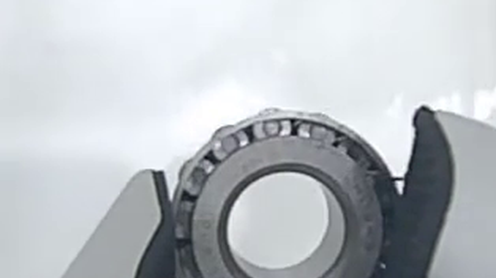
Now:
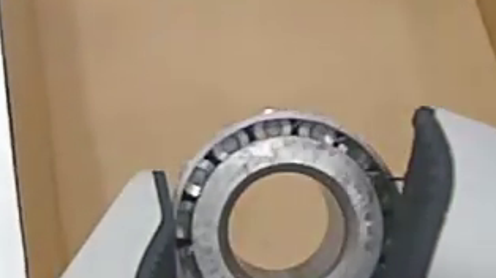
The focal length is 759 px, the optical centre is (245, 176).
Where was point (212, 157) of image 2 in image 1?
moved
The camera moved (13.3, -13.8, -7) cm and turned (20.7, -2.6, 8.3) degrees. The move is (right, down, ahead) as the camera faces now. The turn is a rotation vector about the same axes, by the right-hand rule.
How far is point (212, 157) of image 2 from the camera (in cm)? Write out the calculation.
Match in image 1: it moved, so can't triangulate
Depth by eye ≈ 12.0 cm
